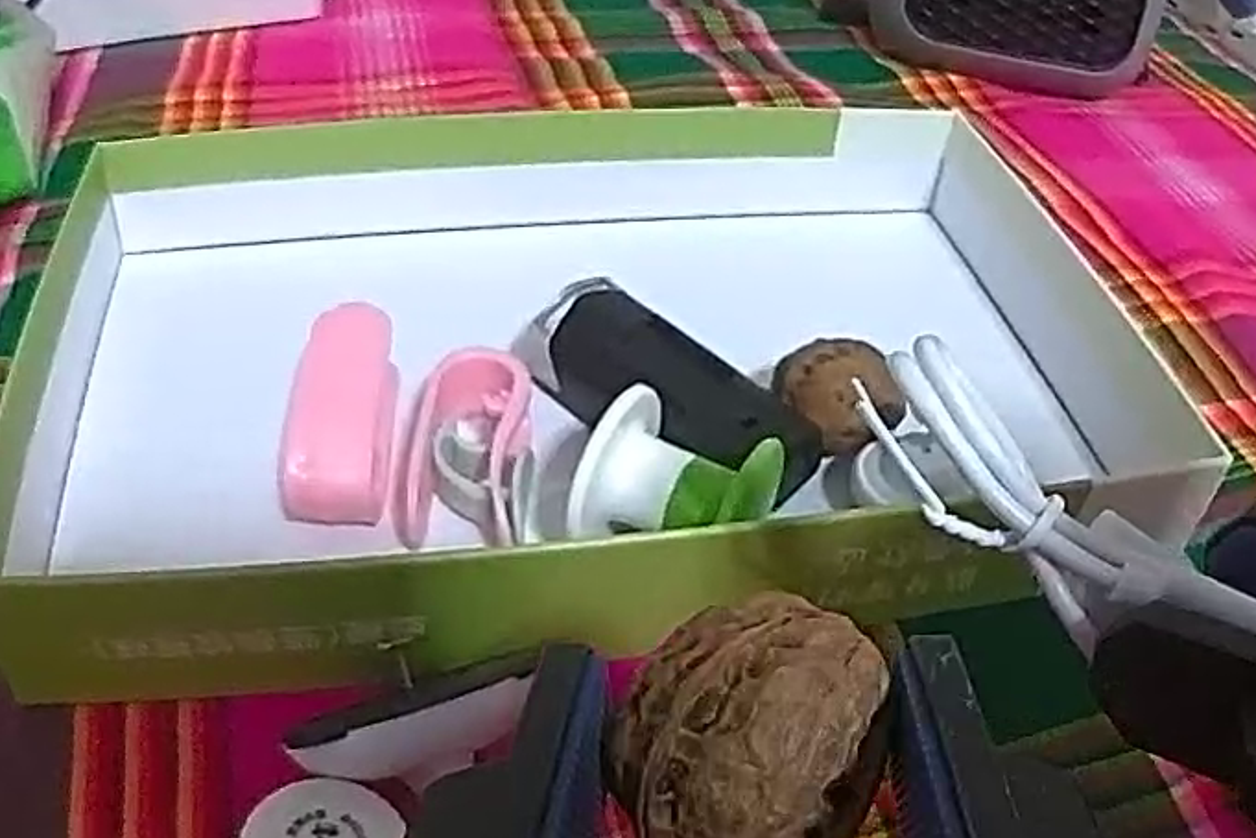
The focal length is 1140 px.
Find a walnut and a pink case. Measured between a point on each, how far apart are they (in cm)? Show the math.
Walnut: pixel (740, 757), depth: about 10.2 cm
Pink case: pixel (340, 416), depth: about 21.3 cm
Difference in the image plane: about 8.4 cm
Depth difference = 21.3 - 10.2 = 11.1 cm
Straight-line distance = sqrt(difference in the image plane^2 + depth difference^2) = sqrt(8.4^2 + 11.1^2) = 13.9 cm
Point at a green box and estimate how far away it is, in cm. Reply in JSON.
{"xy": [115, 525], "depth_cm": 20.7}
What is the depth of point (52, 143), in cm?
32.1
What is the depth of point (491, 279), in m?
0.29
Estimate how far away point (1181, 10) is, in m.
0.64
